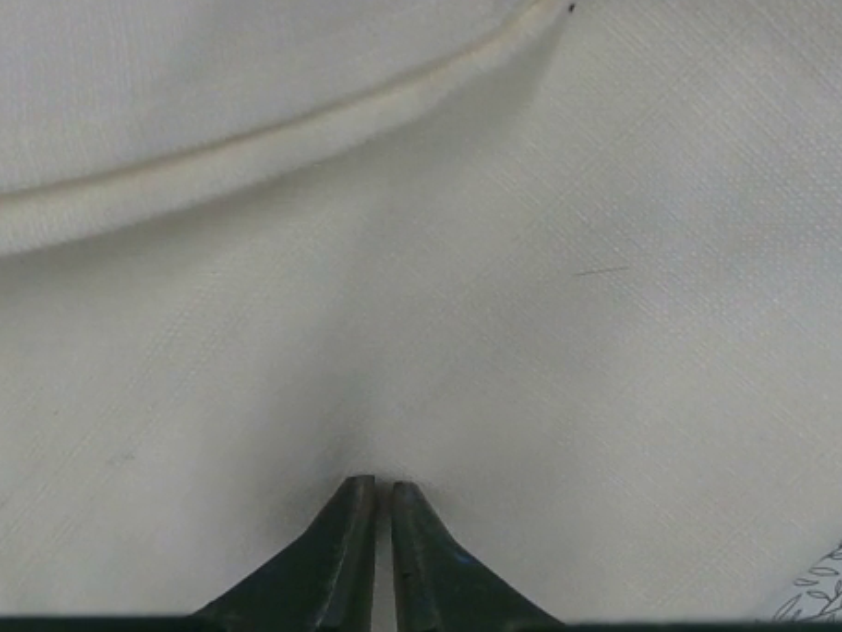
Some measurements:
Do we move right or left to line up with the cloth at x=621, y=270? Use a full sentence.
In the photo, the cloth at x=621, y=270 is found to the right of the gripper.
Advance the TCP 51 mm along its approach direction: would it remain short of the cloth at x=621, y=270? Write 1 for yes and 0 for no.
0
